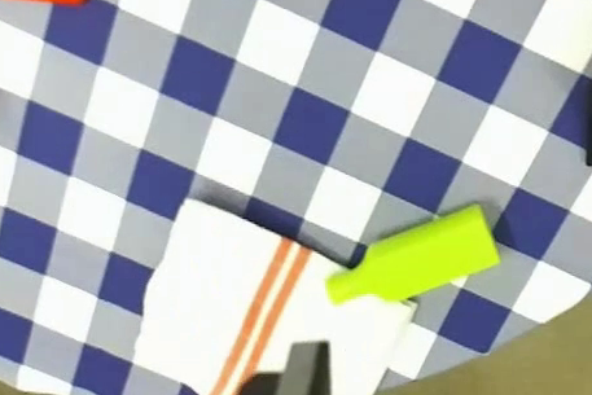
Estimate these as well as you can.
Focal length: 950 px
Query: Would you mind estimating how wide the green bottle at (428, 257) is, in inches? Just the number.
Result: 1.7
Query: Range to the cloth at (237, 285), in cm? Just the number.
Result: 66.8
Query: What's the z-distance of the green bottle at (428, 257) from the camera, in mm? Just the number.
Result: 632
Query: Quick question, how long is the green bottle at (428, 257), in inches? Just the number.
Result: 4.7
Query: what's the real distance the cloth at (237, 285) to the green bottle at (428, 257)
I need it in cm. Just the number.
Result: 13.9
